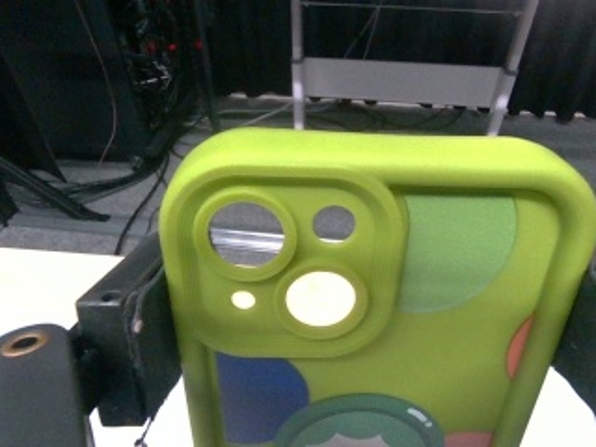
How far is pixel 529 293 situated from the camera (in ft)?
0.241

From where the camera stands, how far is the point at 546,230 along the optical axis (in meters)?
0.069

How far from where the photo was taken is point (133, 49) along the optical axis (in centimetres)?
162.5

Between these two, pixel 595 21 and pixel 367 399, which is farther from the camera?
pixel 595 21

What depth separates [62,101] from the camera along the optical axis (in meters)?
1.372

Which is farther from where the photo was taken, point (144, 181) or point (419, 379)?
point (144, 181)

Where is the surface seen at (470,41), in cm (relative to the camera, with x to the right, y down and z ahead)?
(71.3, -75.0, 162.4)

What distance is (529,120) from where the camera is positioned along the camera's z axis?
1908 mm

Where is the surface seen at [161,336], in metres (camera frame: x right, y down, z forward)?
(-0.025, 0.021, 0.075)

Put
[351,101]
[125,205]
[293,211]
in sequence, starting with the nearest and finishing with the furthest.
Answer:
1. [293,211]
2. [125,205]
3. [351,101]

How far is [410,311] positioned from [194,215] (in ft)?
0.143

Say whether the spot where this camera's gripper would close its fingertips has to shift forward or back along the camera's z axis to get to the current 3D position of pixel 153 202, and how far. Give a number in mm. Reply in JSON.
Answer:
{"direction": "forward", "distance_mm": 1387}

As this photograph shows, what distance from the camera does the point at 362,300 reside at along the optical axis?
7.3cm

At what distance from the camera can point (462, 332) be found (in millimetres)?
77

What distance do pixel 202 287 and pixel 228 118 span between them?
1.976 m

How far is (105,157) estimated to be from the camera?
62.79 inches

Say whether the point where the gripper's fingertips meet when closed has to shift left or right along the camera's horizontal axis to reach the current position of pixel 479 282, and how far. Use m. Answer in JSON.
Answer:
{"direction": "right", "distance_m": 0.019}

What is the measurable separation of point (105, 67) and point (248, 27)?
77.0cm

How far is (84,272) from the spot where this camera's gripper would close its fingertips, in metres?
0.380

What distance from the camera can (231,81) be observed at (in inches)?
80.04

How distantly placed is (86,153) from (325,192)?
5.695 feet

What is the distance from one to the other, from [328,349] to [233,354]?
0.061 ft

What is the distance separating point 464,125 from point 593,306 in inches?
78.59

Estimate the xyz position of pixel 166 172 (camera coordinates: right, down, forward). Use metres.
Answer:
(-0.517, -0.203, 1.630)

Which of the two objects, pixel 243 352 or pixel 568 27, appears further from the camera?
pixel 568 27

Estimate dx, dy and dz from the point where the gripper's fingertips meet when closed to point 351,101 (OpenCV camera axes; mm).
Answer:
(257, -625, 1926)

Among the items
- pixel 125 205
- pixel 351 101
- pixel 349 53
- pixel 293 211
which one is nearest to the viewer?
pixel 293 211
